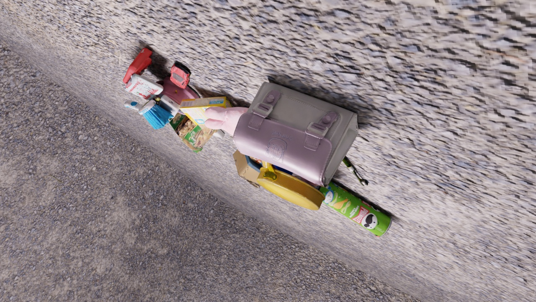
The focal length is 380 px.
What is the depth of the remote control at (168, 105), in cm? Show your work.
Opposite edges: (160, 98), (178, 112)
Actual span parallel to the image plane: about 6.3 cm
Apparent span = sqrt((178 - 160)^2 + (112 - 98)^2) = 23 px
Distance from the camera = focal length * actual span / apparent span = 380 * 6.3 / 23 = 104.1 cm
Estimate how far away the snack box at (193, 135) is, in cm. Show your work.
Opposite edges: (174, 116), (207, 142)
Actual span parallel to the image plane: about 13.6 cm
Apparent span = sqrt((207 - 174)^2 + (142 - 116)^2) = 42 px
Distance from the camera = focal length * actual span / apparent span = 380 * 13.6 / 42 = 123.0 cm
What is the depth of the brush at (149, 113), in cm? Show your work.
Opposite edges: (128, 100), (163, 127)
Actual span parallel to the image plane: about 13.1 cm
Apparent span = sqrt((163 - 128)^2 + (127 - 100)^2) = 44 px
Distance from the camera = focal length * actual span / apparent span = 380 * 13.1 / 44 = 113.1 cm
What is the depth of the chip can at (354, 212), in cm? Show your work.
Opposite edges: (319, 187), (388, 229)
Actual span parallel to the image plane: about 23.8 cm
Apparent span = sqrt((388 - 319)^2 + (229 - 187)^2) = 81 px
Distance from the camera = focal length * actual span / apparent span = 380 * 23.8 / 81 = 111.7 cm
